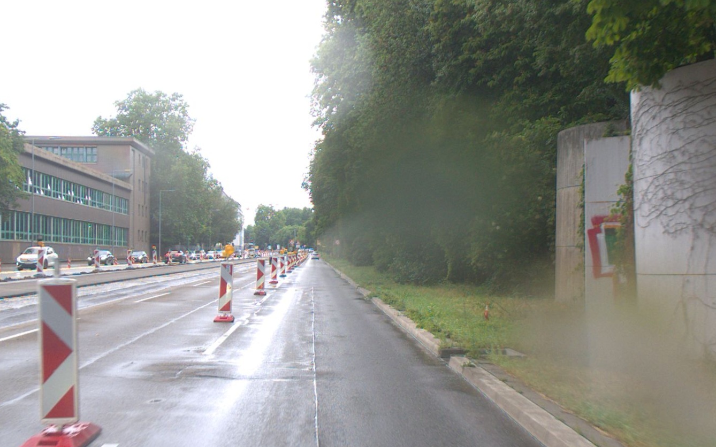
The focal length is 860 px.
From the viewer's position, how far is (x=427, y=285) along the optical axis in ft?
96.4

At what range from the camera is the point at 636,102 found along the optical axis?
14.8 m

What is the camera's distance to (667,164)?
45.0ft

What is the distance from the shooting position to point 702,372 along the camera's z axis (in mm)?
11097

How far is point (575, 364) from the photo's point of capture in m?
10.8

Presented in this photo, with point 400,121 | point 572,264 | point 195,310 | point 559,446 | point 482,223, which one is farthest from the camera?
point 400,121

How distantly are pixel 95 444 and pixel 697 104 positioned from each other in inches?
402

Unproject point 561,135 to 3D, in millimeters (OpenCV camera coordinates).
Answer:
(5584, -2296, 23990)

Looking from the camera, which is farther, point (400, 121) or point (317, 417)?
point (400, 121)

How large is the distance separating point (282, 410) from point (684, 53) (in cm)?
848

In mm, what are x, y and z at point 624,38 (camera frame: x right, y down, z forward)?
(4121, -2734, 13580)

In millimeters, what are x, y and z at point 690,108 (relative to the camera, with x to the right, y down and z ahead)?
(5008, -1654, 13213)

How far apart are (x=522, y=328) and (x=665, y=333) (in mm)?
2415

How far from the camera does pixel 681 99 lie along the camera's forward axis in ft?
43.9

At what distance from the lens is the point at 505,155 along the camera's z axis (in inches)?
999

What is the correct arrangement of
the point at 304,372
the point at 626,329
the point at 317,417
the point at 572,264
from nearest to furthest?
1. the point at 317,417
2. the point at 304,372
3. the point at 626,329
4. the point at 572,264

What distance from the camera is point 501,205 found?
82.0ft

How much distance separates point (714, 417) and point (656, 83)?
22.8 feet

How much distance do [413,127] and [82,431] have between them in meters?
28.0

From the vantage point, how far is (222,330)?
54.0ft

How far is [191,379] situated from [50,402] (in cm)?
355

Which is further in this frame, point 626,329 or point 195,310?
point 195,310

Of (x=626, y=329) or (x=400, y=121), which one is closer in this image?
(x=626, y=329)
